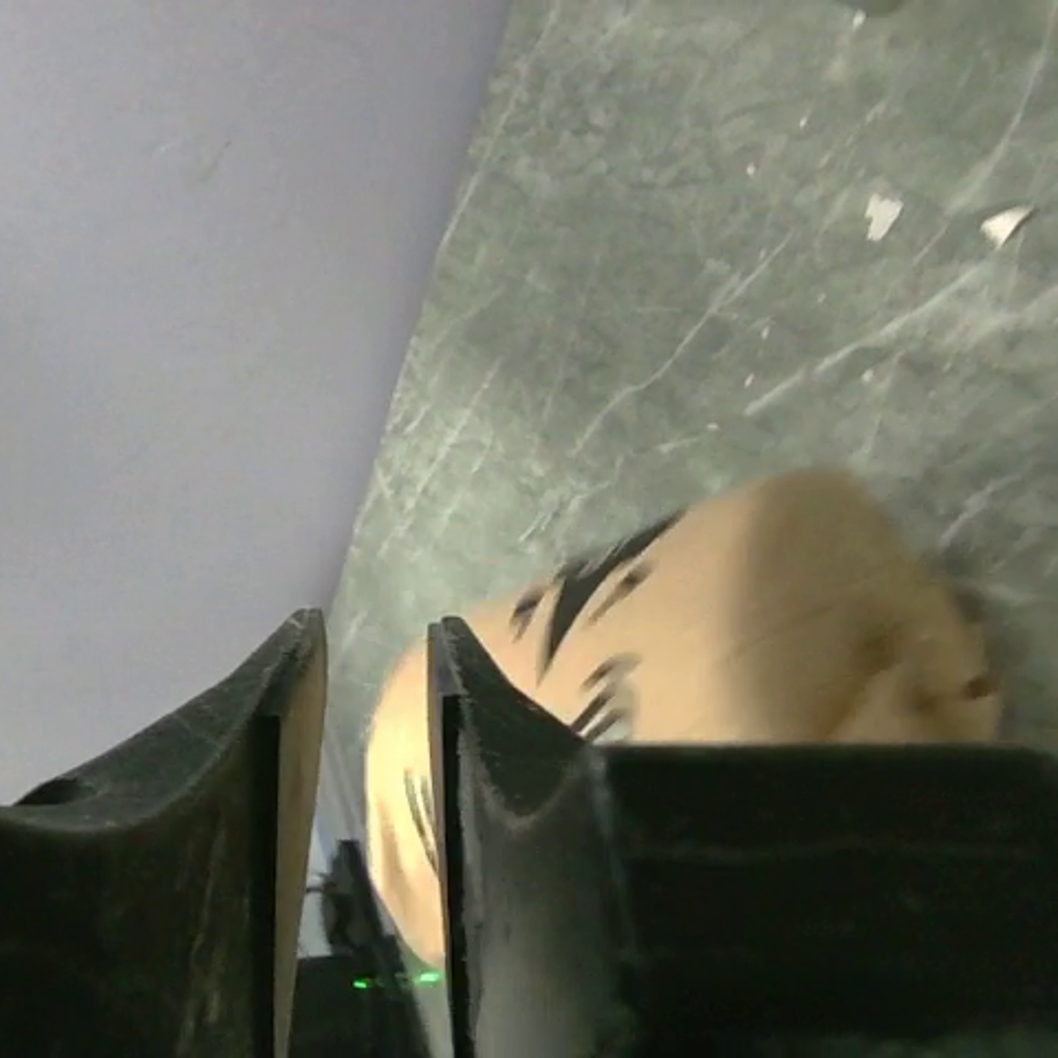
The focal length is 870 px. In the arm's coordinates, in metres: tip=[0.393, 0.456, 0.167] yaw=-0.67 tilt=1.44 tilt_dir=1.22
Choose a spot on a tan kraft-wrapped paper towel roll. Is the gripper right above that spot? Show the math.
Tan kraft-wrapped paper towel roll: at (779, 618)
Spot straight below the gripper: (646, 646)
Error right in the picture ~ 0.021 m
Error up in the picture ~ 0.003 m
Picture right, in the arm's axes = (cos(yaw), sin(yaw)) = (cos(-0.67), sin(-0.67)) = (0.784, -0.621)
Picture up, in the arm's axes = (-sin(yaw), cos(yaw)) = (0.621, 0.784)
Move = error right * picture right + error up * picture up = 0.021 * (0.784, -0.621) + 0.003 * (0.621, 0.784) = (0.018, -0.011) m
Target = tip + move = (0.393, 0.456) + (0.018, -0.011) = (0.411, 0.445) m
Length of the move = sqrt(0.018**2 + (-0.011)**2) = 0.021 m
Lined up (within 0.02 m)? 0.021 >= 0.02, so no
